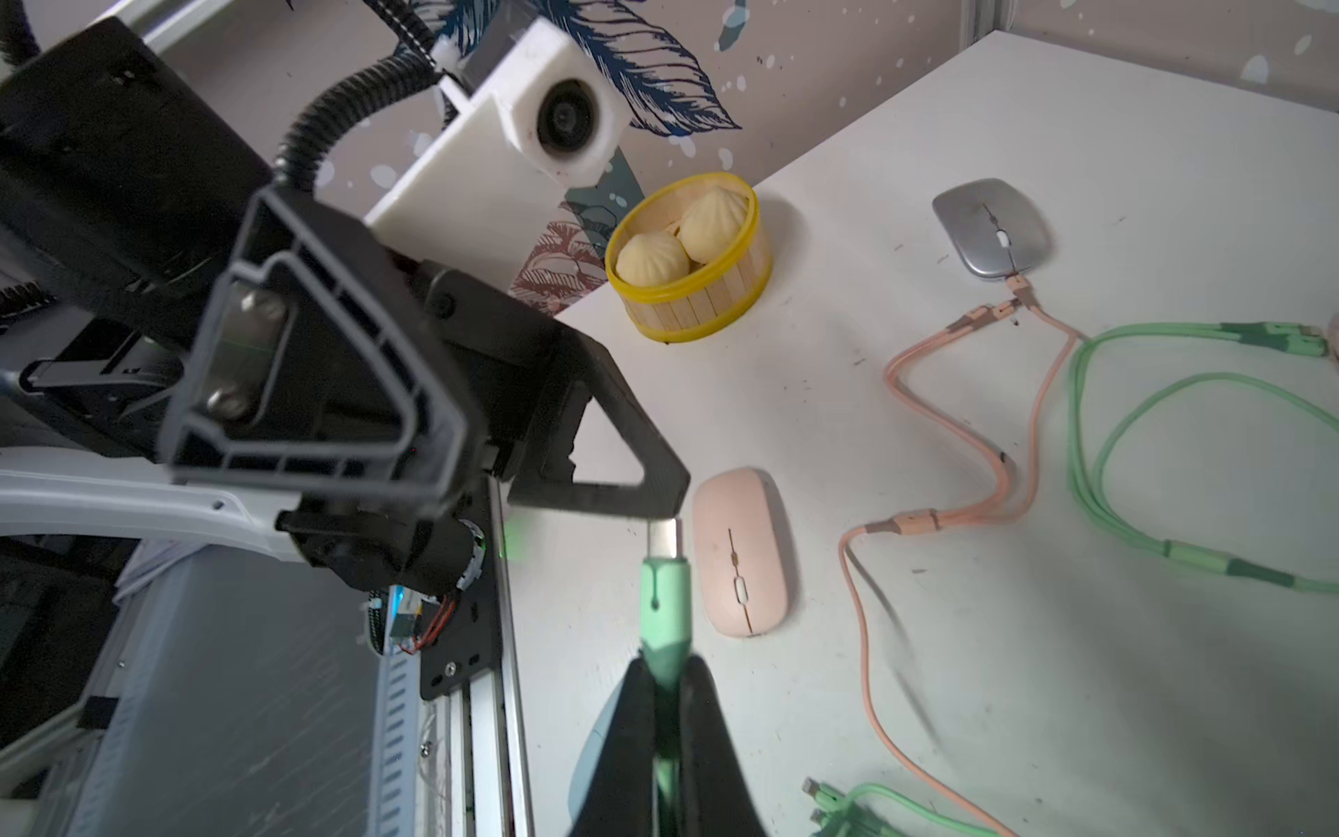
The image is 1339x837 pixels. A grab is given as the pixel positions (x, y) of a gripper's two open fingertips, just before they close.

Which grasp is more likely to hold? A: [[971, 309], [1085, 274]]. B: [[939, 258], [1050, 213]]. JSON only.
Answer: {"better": "B", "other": "slips"}

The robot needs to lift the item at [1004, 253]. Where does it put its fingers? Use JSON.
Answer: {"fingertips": [[937, 254], [1052, 218]]}

